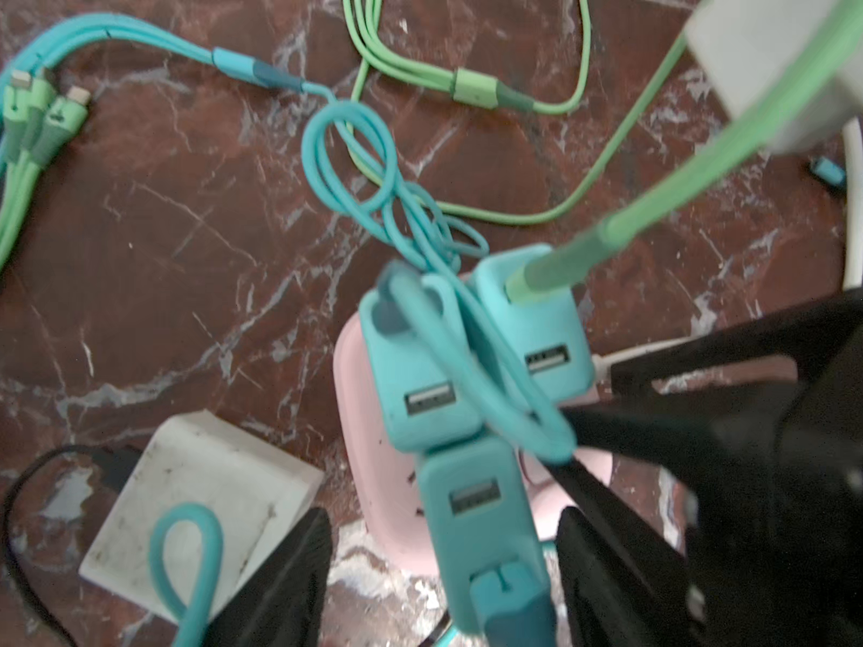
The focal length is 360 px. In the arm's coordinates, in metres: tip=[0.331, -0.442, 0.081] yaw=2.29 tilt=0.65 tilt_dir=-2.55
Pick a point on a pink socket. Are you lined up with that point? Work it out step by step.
Pink socket: at (371, 504)
Spot straight below the gripper: (441, 532)
Gap right in the image ≈ -0.021 m
Gap up in the image ≈ -0.003 m
Image right, in the arm's axes = (cos(yaw), sin(yaw)) = (cos(2.29), sin(2.29)) = (-0.659, 0.752)
Image up, in the arm's axes = (-sin(yaw), cos(yaw)) = (-0.752, -0.659)
Move = gap right · image right + gap up · image up = -0.021 · (-0.659, 0.752) + (-0.003) · (-0.752, -0.659) = (0.016, -0.014) m
Goal = tip + move = (0.331, -0.442) + (0.016, -0.014) = (0.347, -0.456) m
Length of the move = √(0.016² + (-0.014)²) = 0.021 m
Lined up (within 0.02 m)? 0.021 ≥ 0.02, so no
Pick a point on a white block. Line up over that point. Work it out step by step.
White block: at (242, 475)
Spot straight below the gripper: (441, 532)
Gap right in the image ≈ -0.066 m
Gap up in the image ≈ 0.008 m
Image right, in the arm's axes = (cos(yaw), sin(yaw)) = (cos(2.29), sin(2.29)) = (-0.659, 0.752)
Image up, in the arm's axes = (-sin(yaw), cos(yaw)) = (-0.752, -0.659)
Move = gap right · image right + gap up · image up = -0.066 · (-0.659, 0.752) + 0.008 · (-0.752, -0.659) = (0.037, -0.055) m
Goal = tip + move = (0.331, -0.442) + (0.037, -0.055) = (0.368, -0.497) m
Length of the move = √(0.037² + (-0.055)²) = 0.066 m
Lined up before moving (within 0.02 m)? 0.066 ≥ 0.02, so no
